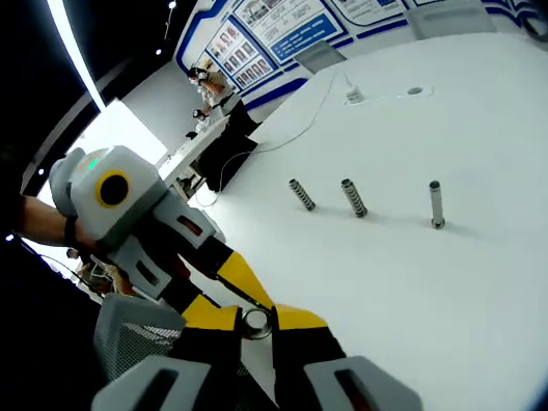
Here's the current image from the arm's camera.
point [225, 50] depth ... 276.0 cm
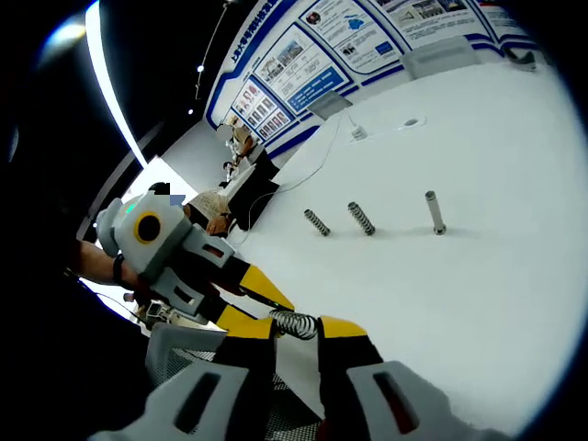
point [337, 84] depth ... 185.9 cm
